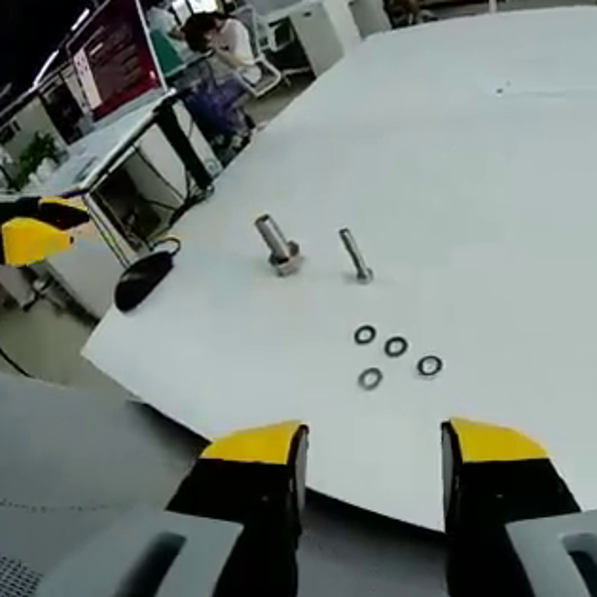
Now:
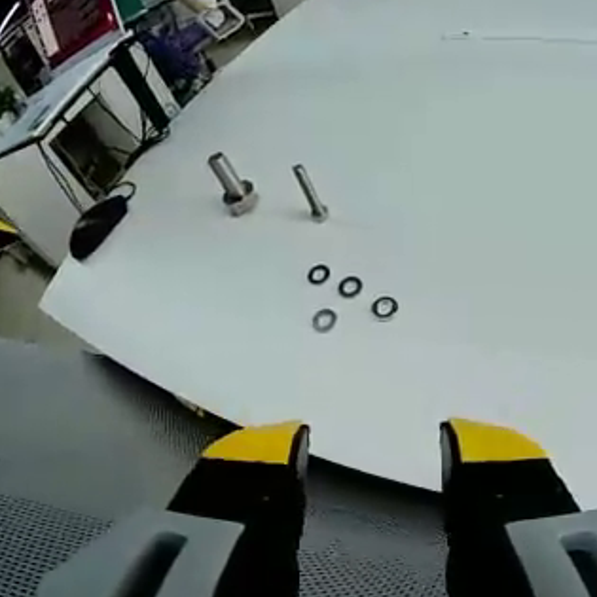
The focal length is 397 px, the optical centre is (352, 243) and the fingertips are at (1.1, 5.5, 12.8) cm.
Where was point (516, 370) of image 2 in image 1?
[556, 421]
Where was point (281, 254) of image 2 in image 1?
[327, 315]
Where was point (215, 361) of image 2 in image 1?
[261, 415]
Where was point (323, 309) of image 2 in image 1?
[369, 368]
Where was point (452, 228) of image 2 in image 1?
[493, 286]
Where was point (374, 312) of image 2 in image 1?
[420, 370]
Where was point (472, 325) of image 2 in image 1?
[514, 379]
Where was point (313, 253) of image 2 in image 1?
[359, 313]
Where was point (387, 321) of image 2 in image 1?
[432, 379]
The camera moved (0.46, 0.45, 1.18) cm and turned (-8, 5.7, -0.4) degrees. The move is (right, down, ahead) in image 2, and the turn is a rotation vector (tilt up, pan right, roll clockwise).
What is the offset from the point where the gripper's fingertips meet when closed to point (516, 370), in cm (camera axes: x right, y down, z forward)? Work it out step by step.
In image 1: (556, 421)
Lens distortion: too large to triangulate
Estimated depth ≈ 22.5 cm
Right of the camera ≈ 10.3 cm
Down from the camera ≈ 8.0 cm
Offset = (right, down, depth) - fingertips = (10.3, 8.0, 22.5) - (1.1, 5.5, 12.8) = (9.2, 2.5, 9.7) cm
Between the fingers? no
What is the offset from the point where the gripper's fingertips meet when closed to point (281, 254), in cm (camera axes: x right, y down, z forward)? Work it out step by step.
In image 1: (327, 315)
Lens distortion: small
With the camera's turn undone = (327, 315) rotated by (8, -5.7, 0.4) degrees = (287, 259)
Disparity in x = 287 - 281 = 6 px, too small to triangulate
Estimated depth ≈ 34.7 cm
Right of the camera = (x - centre x) · depth / focal length = (281 - 352) · 34.7 / 397 = -6.2 cm
Down from the camera = (y - centre y) · depth / focal length = (254 - 243) · 34.7 / 397 = 1.0 cm
Offset = (right, down, depth) - fingertips = (-6.2, 1.0, 34.7) - (1.1, 5.5, 12.8) = (-7.3, -4.5, 21.9) cm
Between the fingers? no
